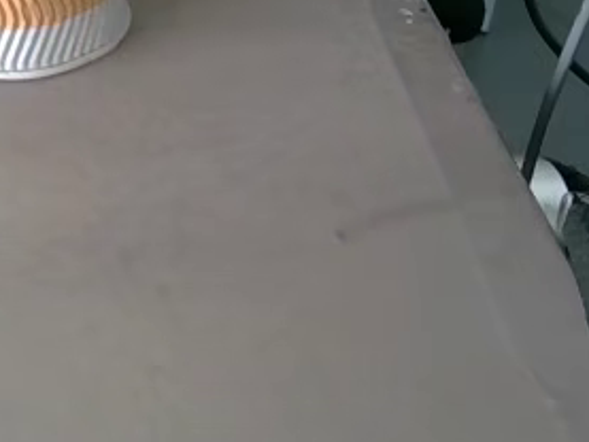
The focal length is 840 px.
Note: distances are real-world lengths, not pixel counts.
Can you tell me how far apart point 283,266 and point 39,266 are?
0.235ft

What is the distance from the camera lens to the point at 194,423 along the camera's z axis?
8.17 inches

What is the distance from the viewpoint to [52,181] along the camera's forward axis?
267 millimetres

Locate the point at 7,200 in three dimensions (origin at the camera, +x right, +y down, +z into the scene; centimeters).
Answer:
(-9.1, -0.6, 25.9)

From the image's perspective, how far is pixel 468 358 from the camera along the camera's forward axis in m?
0.23

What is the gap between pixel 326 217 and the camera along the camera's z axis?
0.26m

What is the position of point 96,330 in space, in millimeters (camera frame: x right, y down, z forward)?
(-54, 30, 225)

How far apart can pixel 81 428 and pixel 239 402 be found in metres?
0.04

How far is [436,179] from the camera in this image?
27.9 centimetres

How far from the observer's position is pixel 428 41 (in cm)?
33.9

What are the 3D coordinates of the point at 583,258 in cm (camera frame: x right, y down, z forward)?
(3.4, 0.4, 10.4)

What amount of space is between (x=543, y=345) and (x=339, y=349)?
5.4cm

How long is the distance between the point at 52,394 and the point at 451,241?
12.5 cm

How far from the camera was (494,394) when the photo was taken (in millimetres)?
220

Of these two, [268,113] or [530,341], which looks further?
[268,113]

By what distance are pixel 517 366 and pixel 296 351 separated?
0.06 meters

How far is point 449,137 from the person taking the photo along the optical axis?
0.29 m

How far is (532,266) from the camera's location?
0.25 metres

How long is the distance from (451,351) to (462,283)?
0.03 m
